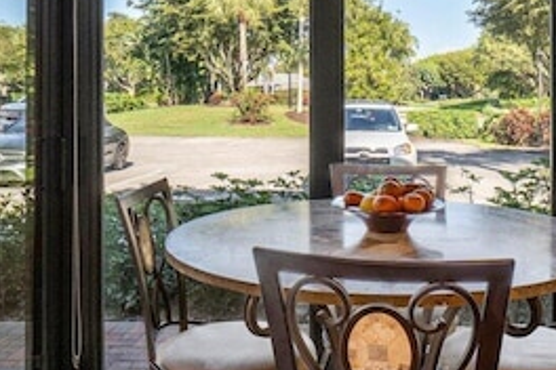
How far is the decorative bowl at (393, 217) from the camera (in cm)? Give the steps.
Edges: (336, 203), (438, 202)
Real size ≈ 30.5 cm
Apparent size = √((438 − 336)² + (203 − 202)²) = 102 px
Focal length ≈ 680 px
Depth = focal length × real size ÷ apparent size = 680 × 30.5 ÷ 102 = 203.3 cm
